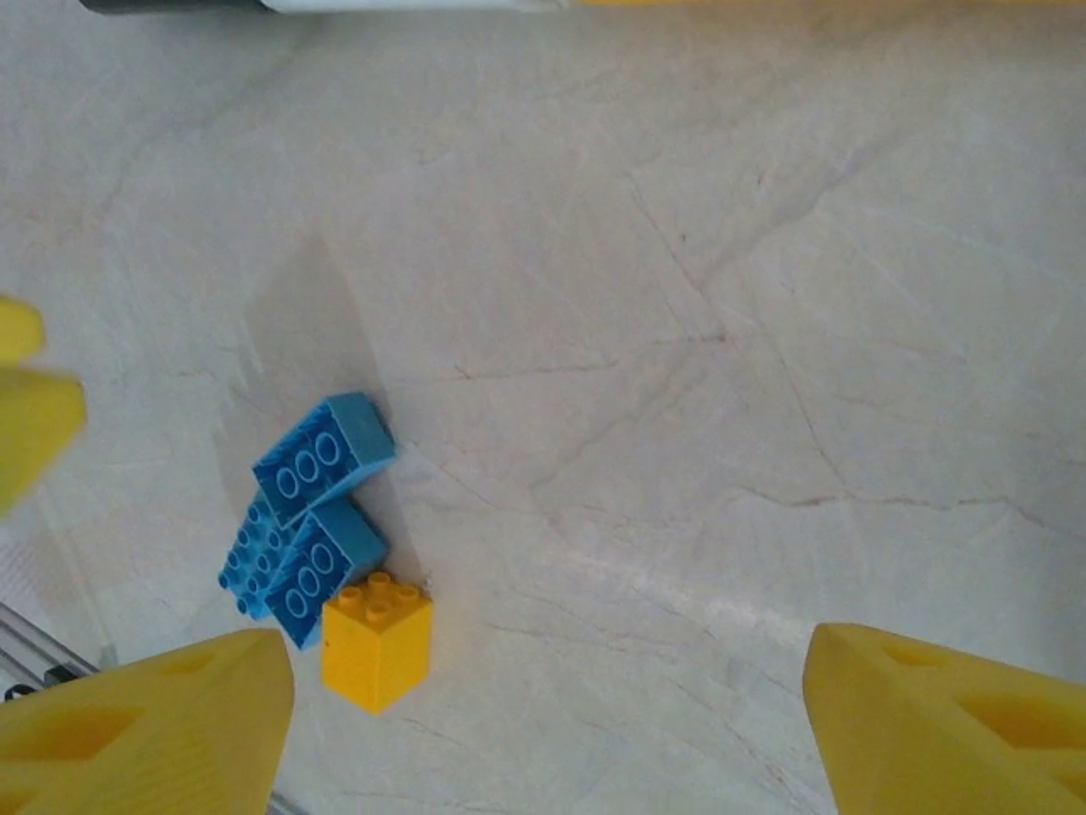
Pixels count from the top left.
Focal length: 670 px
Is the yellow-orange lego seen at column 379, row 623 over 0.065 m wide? No
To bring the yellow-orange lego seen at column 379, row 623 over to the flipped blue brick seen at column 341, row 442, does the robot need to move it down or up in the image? Up
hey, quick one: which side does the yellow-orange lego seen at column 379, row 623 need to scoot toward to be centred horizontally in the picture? Right
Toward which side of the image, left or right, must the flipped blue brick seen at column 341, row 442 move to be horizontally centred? Right
